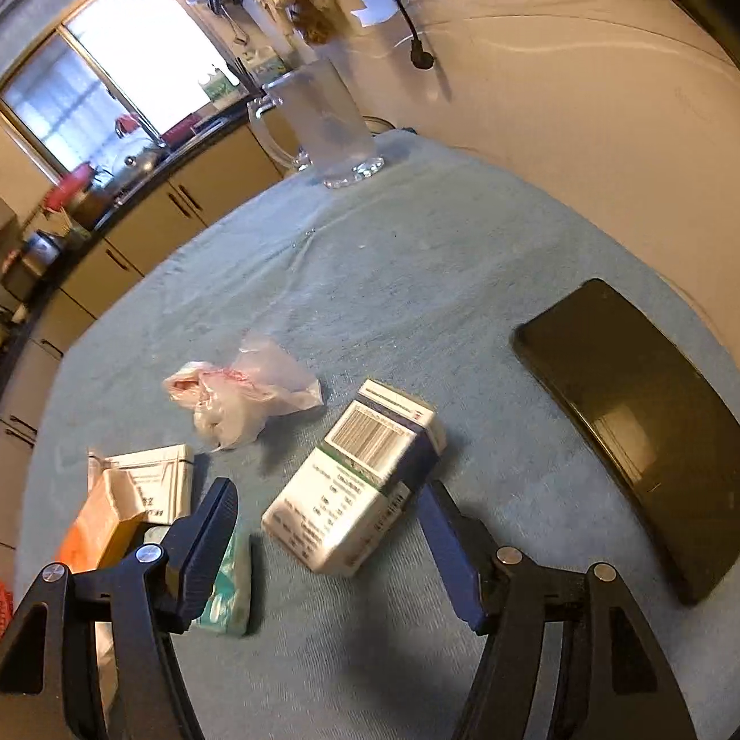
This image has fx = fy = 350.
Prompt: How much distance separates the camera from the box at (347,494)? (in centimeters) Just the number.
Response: 12.8

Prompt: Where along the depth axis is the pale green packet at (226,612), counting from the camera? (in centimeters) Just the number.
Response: 13.8

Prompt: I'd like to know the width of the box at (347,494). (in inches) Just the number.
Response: 1.8

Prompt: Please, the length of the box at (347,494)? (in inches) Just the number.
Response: 3.1

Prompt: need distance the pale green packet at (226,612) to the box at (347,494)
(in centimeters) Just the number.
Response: 8.7

